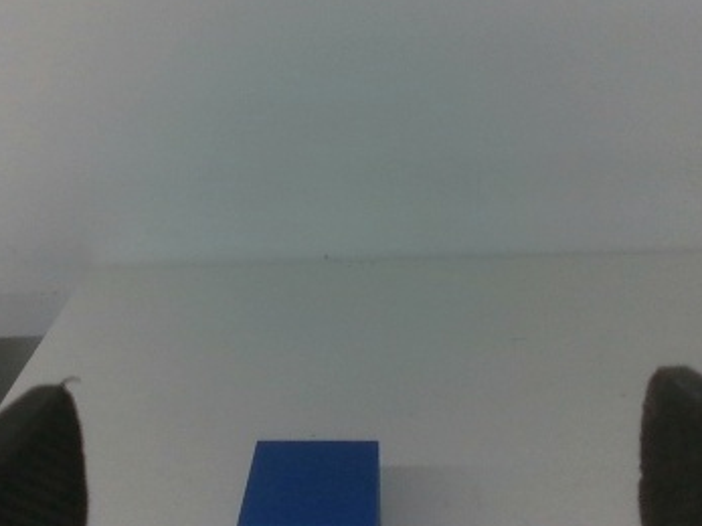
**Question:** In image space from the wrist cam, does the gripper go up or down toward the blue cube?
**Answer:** Nudge it down.

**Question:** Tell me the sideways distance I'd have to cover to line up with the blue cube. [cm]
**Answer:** About 1.3 centimetres left.

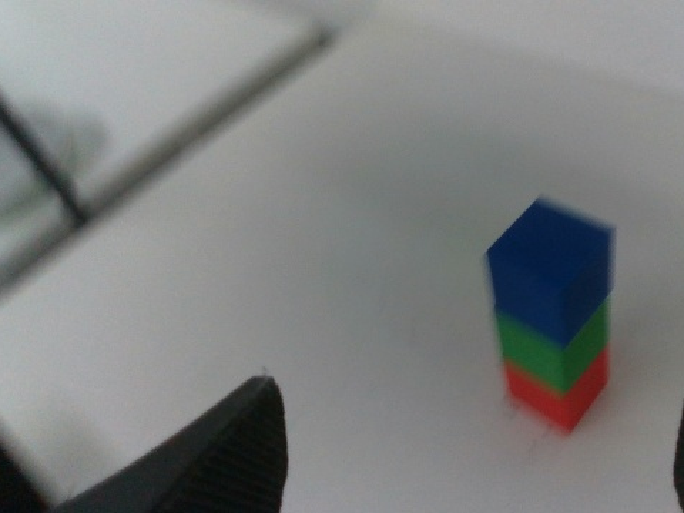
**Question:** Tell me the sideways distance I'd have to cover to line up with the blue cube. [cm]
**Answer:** About 4.8 centimetres right.

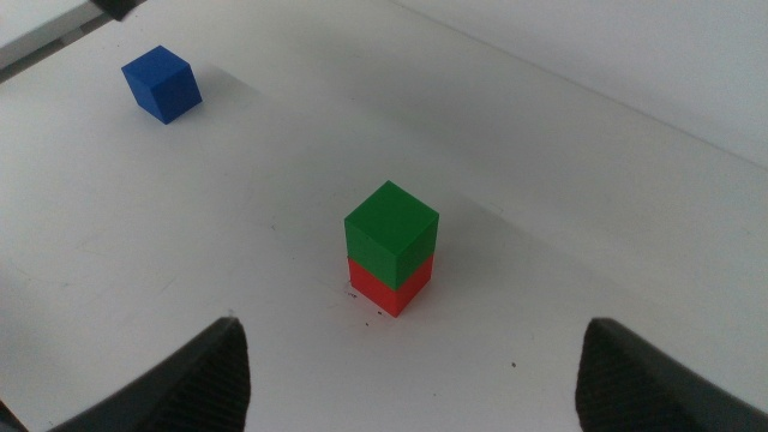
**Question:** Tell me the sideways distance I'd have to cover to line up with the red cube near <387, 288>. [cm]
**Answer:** About 0.3 centimetres left.

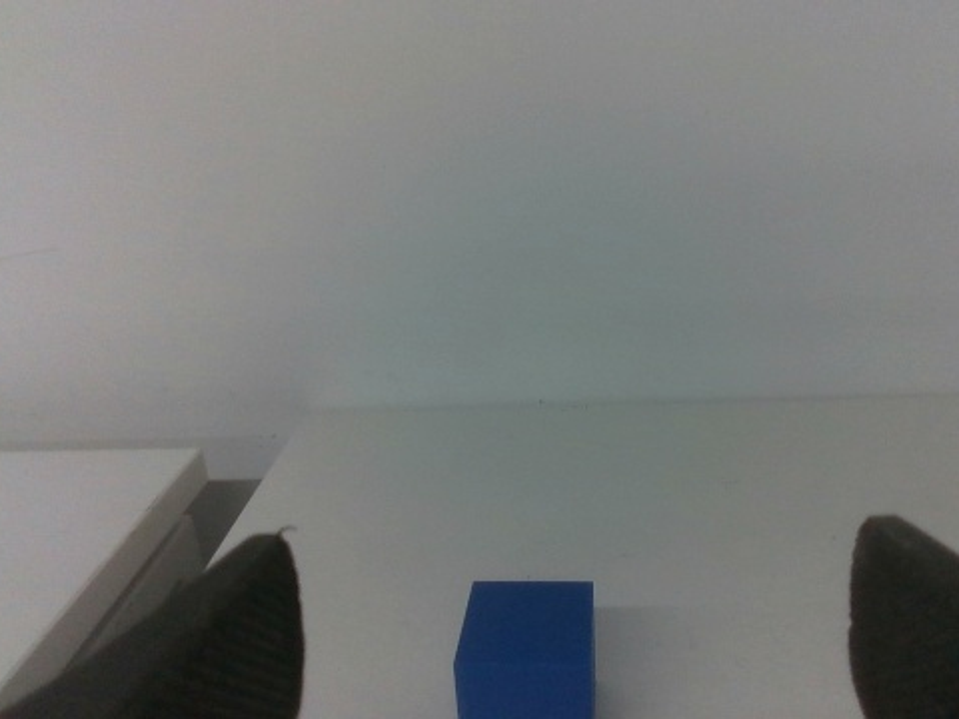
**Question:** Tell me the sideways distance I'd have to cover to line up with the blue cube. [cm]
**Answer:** About 1.1 centimetres left.

